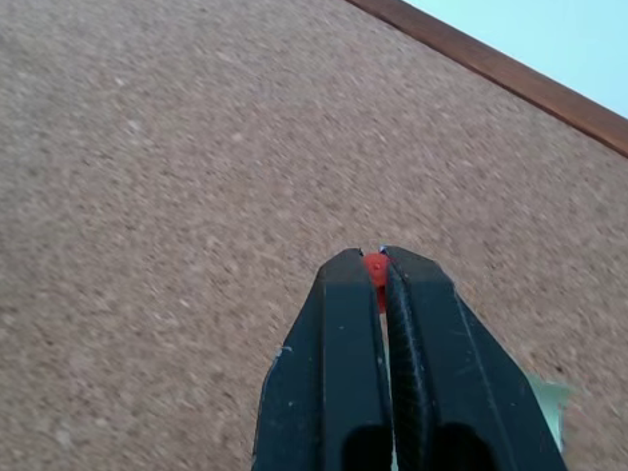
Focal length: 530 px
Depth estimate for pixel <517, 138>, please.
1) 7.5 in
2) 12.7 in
1)
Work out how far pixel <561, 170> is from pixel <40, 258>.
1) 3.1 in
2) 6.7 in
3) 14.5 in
2)
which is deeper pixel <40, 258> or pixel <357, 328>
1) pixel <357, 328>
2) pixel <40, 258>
2)
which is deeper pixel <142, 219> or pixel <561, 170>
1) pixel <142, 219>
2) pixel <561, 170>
2)
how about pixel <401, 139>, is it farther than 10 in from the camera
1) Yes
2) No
2)
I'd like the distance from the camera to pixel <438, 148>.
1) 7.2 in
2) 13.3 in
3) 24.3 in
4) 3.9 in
1)
